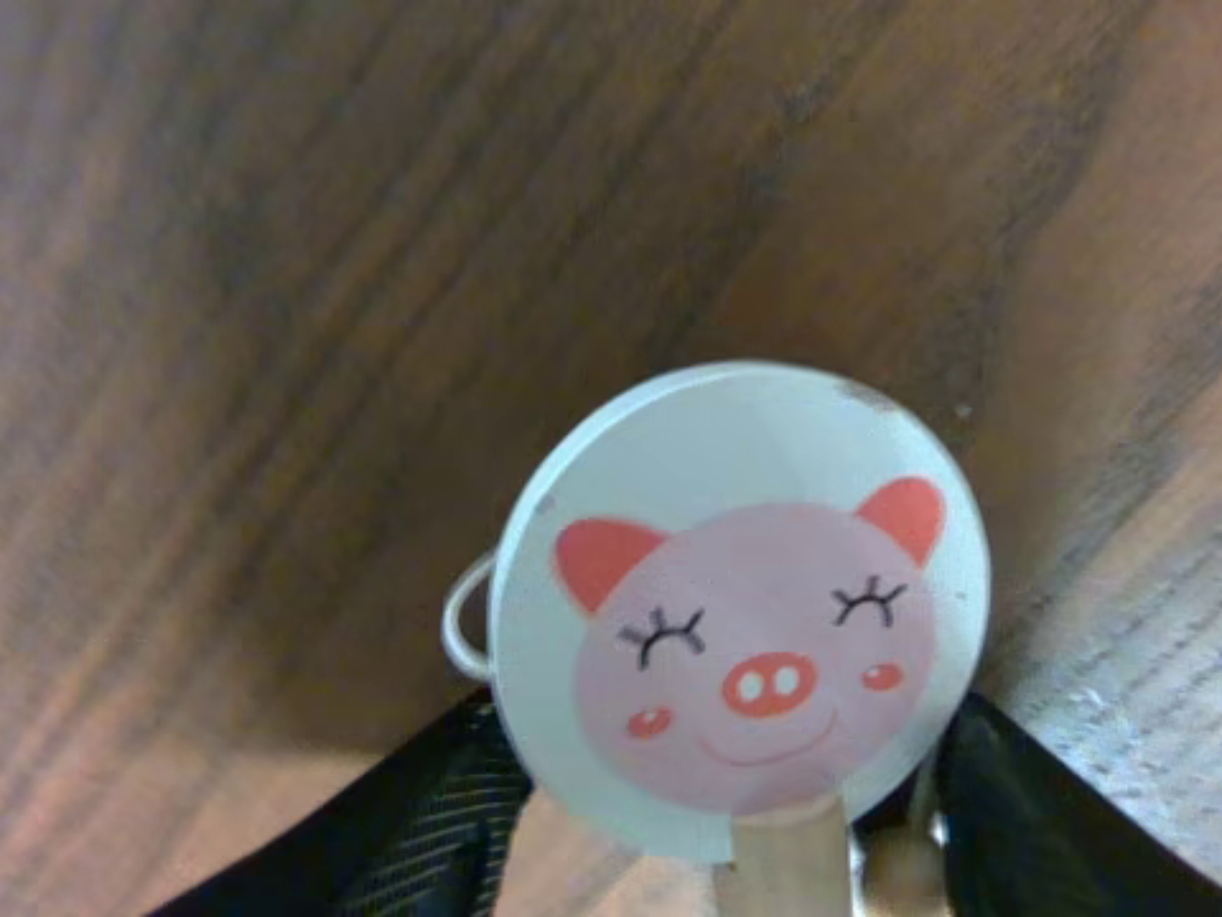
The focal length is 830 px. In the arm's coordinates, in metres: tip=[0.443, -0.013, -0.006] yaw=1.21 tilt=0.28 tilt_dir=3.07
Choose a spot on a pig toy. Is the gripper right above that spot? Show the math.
Pig toy: pixel (757, 653)
Where the gripper would land: (721, 758)
Offset right in the picture ≈ 0.004 m
Offset up in the picture ≈ 0.018 m
Picture right, in the arm's axes = (cos(yaw), sin(yaw)) = (cos(1.21), sin(1.21)) = (0.353, 0.936)
Picture up, in the arm's axes = (-sin(yaw), cos(yaw)) = (-0.936, 0.353)
Move = offset right · picture right + offset up · picture up = 0.004 · (0.353, 0.936) + 0.018 · (-0.936, 0.353) = (-0.015, 0.010) m
Goal = tip + move = (0.443, -0.013) + (-0.015, 0.010) = (0.428, -0.003) m
Distance to move = √((-0.015)² + 0.010²) = 0.018 m
Lined up (within 0.02 m)? 0.018 < 0.02, so yes
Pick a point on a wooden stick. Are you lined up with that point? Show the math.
Wooden stick: pixel (785, 880)
Where the gripper would land: (721, 758)
Offset right in the picture ≈ 0.007 m
Offset up in the picture ≈ -0.008 m
Picture right, in the arm's axes = (cos(yaw), sin(yaw)) = (cos(1.21), sin(1.21)) = (0.353, 0.936)
Picture up, in the arm's axes = (-sin(yaw), cos(yaw)) = (-0.936, 0.353)
Move = offset right · picture right + offset up · picture up = 0.007 · (0.353, 0.936) + (-0.008) · (-0.936, 0.353) = (0.010, 0.004) m
Goal = tip + move = (0.443, -0.013) + (0.010, 0.004) = (0.453, -0.009) m
Distance to move = √(0.010² + 0.004²) = 0.011 m
Lined up (within 0.02 m)? 0.011 < 0.02, so yes
